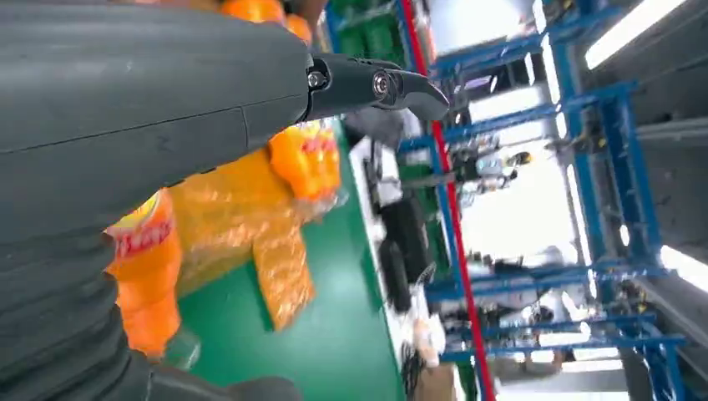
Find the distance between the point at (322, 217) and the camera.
0.635 m.
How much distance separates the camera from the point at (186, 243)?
0.329 m.
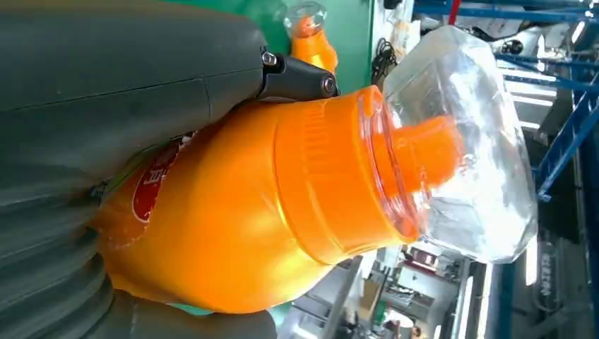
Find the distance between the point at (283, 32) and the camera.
0.426 m.
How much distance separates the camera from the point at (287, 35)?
0.434 m.
